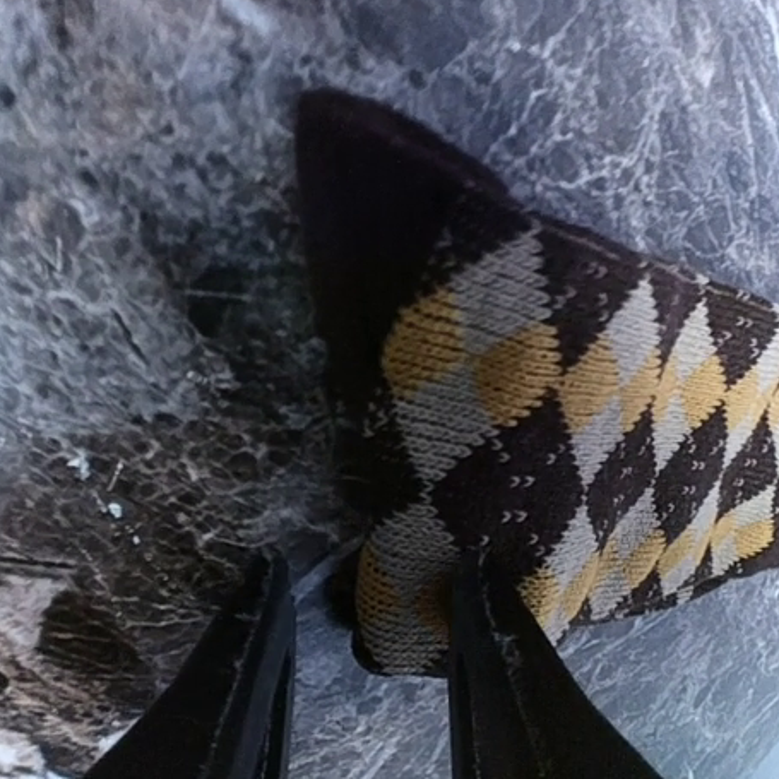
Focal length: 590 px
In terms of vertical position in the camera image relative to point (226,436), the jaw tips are further down.
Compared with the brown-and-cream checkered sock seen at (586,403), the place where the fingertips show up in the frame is lower.
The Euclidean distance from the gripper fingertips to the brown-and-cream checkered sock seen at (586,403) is 0.042 meters.
